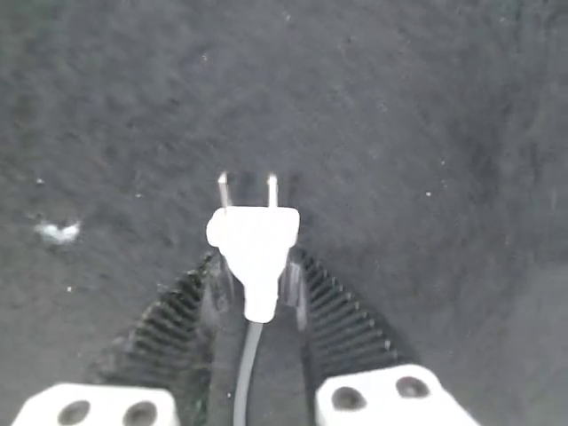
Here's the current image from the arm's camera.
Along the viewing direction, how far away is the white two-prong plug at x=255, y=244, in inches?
4.4in
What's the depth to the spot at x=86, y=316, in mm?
125mm
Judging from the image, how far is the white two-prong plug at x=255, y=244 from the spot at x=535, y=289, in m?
0.103m
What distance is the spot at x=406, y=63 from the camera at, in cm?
10.7cm
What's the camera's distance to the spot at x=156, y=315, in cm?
9.6cm
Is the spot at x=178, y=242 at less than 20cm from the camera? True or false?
true
